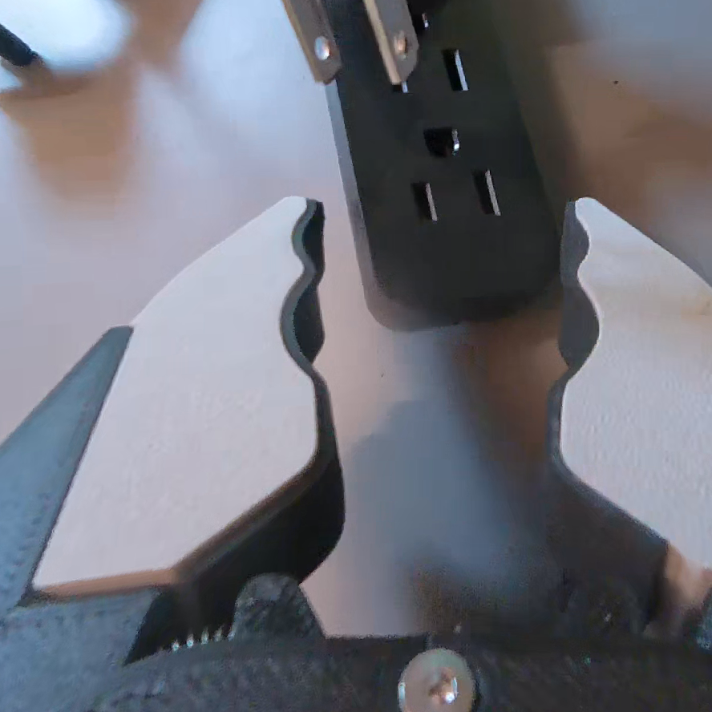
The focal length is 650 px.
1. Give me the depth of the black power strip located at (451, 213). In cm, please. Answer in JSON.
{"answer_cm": 13.0}
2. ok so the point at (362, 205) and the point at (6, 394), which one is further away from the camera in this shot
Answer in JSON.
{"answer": "point at (6, 394)"}
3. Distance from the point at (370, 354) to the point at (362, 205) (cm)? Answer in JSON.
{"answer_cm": 4.0}
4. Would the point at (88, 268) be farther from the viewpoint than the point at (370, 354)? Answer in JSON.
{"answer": true}
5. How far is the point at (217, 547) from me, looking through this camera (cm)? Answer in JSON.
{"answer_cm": 7.0}
